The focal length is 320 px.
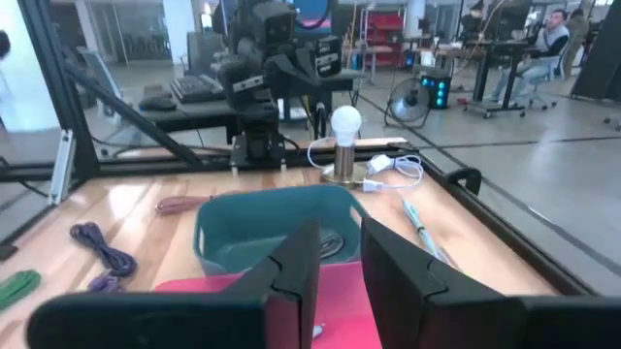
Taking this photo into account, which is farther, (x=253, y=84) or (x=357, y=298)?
(x=253, y=84)

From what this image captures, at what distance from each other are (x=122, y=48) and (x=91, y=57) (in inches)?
94.56

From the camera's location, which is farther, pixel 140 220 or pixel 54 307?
pixel 140 220

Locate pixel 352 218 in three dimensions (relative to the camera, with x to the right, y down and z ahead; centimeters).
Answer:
(5.6, 5.9, 42.6)

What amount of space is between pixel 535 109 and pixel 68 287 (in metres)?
5.453

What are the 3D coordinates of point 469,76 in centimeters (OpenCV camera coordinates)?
(228.5, -143.0, 454.3)

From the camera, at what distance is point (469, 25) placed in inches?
152.14

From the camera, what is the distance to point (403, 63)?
4.446m

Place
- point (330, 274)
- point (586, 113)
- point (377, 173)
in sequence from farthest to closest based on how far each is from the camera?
point (586, 113), point (377, 173), point (330, 274)

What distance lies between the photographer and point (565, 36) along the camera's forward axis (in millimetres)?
3673

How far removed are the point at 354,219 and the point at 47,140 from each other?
370.6 cm

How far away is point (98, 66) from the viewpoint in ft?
6.714

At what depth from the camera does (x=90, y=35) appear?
381.4 cm

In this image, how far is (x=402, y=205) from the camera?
1.827ft

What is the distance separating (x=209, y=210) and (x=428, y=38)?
4557 mm

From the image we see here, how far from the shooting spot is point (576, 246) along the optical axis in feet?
5.645

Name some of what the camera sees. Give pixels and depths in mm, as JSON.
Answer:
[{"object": "round bulb", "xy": [345, 123], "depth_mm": 583}]

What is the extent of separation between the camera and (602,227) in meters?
1.892
